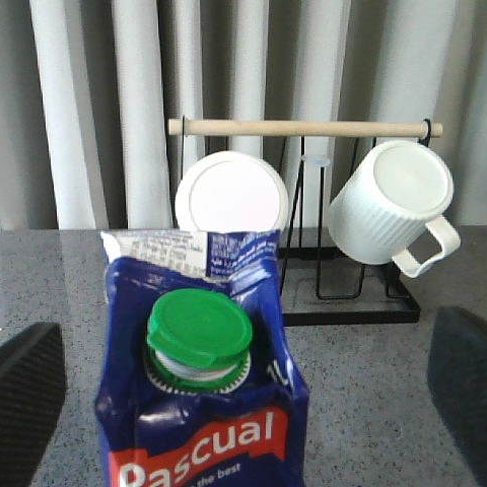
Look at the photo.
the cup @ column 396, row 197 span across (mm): 101
